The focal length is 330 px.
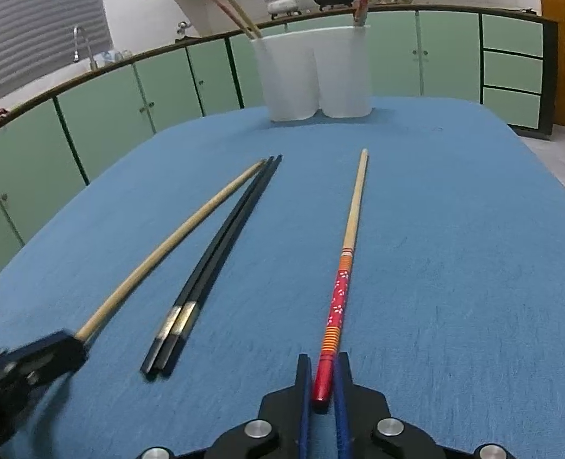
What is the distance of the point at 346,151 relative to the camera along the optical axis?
31.6cm

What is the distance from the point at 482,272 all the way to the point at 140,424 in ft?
0.598

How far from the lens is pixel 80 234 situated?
0.307 m

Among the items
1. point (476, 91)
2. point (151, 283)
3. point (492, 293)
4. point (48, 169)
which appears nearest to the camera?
point (492, 293)

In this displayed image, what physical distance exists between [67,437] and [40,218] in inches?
58.34

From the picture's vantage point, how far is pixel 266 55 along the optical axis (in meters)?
0.393

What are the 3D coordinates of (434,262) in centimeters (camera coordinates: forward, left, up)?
(16.4, -8.1, -1.6)

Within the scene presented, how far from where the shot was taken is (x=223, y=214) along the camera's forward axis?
25.6 cm

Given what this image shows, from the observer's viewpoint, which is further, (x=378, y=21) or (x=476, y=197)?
(x=378, y=21)

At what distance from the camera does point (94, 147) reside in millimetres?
1429

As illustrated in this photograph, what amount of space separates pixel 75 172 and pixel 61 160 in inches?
4.03

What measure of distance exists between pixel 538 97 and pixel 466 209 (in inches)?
78.84

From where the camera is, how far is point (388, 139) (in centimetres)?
32.6

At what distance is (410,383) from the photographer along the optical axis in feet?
0.363

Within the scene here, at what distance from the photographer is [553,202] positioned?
189mm

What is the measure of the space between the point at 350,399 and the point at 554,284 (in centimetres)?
13.1

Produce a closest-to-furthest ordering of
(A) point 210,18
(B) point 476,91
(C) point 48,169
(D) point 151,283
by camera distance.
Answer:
1. (D) point 151,283
2. (C) point 48,169
3. (B) point 476,91
4. (A) point 210,18

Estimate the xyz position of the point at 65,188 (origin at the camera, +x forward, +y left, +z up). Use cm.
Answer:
(131.4, 101.8, 22.7)

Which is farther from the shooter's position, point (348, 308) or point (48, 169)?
point (48, 169)

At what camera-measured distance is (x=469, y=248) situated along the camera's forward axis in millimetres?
167

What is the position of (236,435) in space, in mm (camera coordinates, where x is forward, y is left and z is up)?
(70, 13, -50)

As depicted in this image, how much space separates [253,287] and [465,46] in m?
2.028

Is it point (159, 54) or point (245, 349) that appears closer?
point (245, 349)
